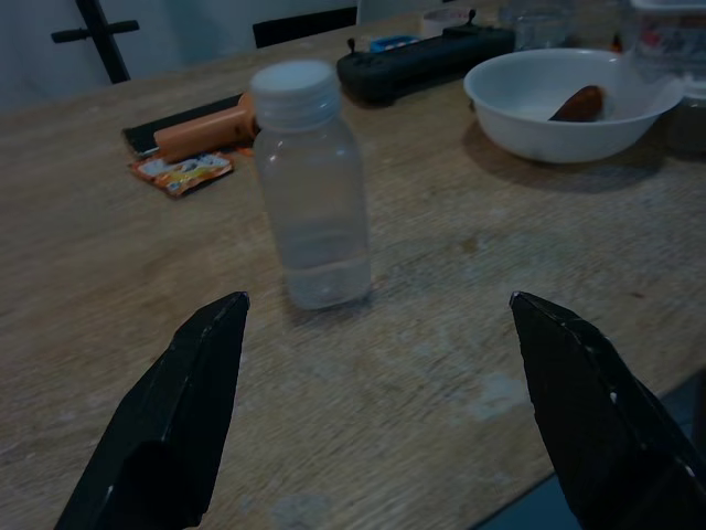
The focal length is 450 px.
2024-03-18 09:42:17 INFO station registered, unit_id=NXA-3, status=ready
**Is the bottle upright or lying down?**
Upright

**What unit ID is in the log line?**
The unit ID in the log line is NXA-3.

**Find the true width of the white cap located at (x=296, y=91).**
3.6 cm

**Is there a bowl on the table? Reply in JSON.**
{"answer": "yes"}

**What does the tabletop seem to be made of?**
The tabletop seems to be made of wood.

